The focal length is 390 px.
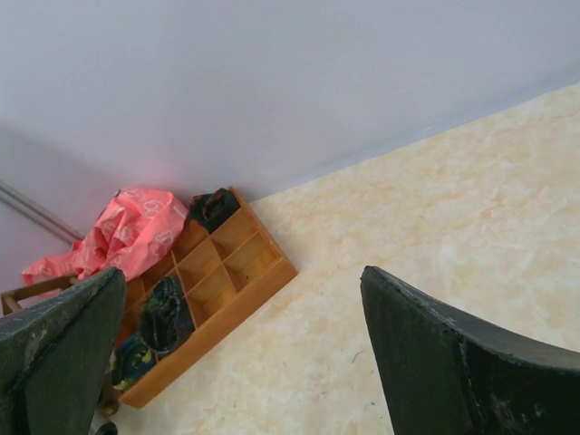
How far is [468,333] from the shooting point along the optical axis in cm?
8.9

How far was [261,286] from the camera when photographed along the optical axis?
59.7 cm

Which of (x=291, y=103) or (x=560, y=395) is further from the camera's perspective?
(x=291, y=103)

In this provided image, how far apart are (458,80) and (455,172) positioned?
13.5 cm

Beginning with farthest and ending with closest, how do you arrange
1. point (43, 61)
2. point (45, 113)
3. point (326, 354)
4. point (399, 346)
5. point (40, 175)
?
point (40, 175) → point (45, 113) → point (43, 61) → point (326, 354) → point (399, 346)

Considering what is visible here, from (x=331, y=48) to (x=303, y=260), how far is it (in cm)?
31.8

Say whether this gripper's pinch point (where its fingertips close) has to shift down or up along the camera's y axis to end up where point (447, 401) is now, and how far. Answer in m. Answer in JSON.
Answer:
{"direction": "down", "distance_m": 0.019}

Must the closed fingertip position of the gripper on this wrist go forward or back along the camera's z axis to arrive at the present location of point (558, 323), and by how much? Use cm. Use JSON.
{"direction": "forward", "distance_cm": 25.8}

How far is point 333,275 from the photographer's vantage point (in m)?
0.581

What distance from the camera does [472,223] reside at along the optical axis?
0.518 metres

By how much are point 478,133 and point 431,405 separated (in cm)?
58.5

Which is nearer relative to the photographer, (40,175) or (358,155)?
(358,155)

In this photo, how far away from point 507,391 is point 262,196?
0.732 metres

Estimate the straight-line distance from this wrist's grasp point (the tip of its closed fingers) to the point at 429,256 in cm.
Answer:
42.2

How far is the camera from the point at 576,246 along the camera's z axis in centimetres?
44.1

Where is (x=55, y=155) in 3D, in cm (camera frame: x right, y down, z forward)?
(-48.2, -12.8, 76.2)

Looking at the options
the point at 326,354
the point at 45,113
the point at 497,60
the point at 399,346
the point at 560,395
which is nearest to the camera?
the point at 560,395

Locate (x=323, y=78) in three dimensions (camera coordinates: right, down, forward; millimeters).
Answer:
(49, -210, 600)

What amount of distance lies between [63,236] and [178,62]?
60.6 centimetres

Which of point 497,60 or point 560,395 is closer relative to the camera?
point 560,395

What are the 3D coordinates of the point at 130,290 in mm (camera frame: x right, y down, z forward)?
(-324, 149, 769)

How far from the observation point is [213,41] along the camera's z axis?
22.21 inches

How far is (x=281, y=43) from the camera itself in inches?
22.09

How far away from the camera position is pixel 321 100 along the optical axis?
629 millimetres

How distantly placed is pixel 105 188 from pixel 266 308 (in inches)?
18.73

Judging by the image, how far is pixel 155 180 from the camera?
0.796m

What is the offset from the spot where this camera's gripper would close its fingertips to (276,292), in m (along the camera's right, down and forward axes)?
(-0.004, 0.096, 0.469)
